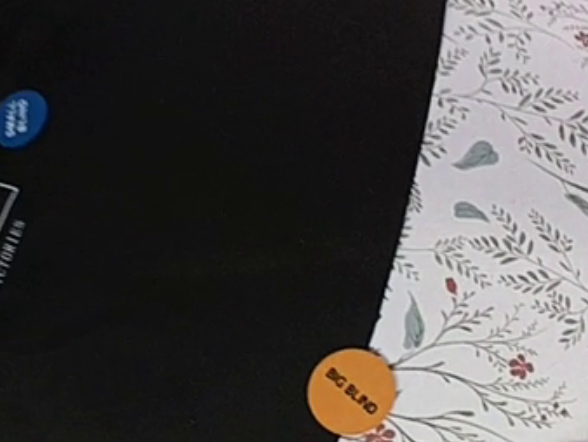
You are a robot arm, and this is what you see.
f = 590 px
range to the point at <385, 364> - 326 millimetres
true distance the point at <254, 385> to the point at <44, 279> - 151 millimetres
more remote of the point at <554, 28> and the point at <254, 385> - the point at <554, 28>
the point at <60, 369> camera depth - 332 millimetres
the point at <44, 279> observed depth - 355 millimetres
depth reading for the point at <587, 305> - 331 millimetres
